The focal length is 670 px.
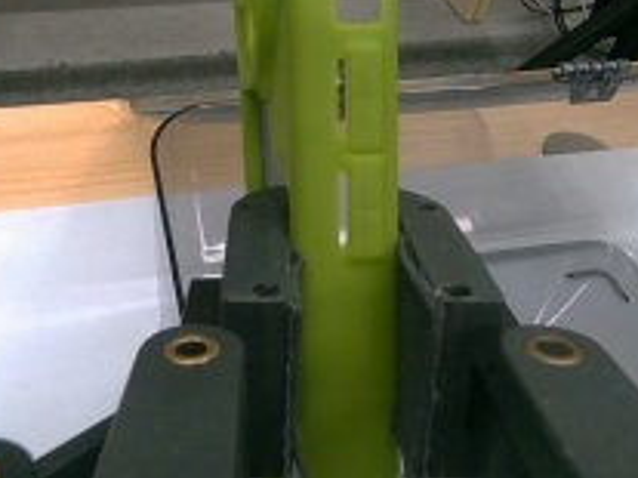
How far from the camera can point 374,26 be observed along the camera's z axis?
8.5cm

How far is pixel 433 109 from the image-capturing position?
242mm

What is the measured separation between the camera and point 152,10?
1.526 metres

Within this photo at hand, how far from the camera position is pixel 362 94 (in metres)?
0.087

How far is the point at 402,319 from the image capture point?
9.1cm

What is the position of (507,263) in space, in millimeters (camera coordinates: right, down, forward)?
(86, 11, 316)

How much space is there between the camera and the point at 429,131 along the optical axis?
251 mm

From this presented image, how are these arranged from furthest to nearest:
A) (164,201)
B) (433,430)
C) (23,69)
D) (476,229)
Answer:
(23,69)
(476,229)
(164,201)
(433,430)

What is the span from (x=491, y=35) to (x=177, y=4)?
80.1 centimetres

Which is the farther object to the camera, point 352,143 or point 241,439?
point 352,143

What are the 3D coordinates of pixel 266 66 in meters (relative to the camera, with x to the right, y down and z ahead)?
(-0.009, -0.029, 0.110)

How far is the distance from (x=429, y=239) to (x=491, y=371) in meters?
0.023

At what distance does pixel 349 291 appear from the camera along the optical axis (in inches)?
3.62

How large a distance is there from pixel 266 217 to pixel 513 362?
43 mm

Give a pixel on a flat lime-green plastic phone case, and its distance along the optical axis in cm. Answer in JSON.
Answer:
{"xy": [337, 69], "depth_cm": 8.5}

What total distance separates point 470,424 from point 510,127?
20.0 cm

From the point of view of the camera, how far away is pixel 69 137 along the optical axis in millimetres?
353

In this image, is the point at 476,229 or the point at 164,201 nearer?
the point at 164,201
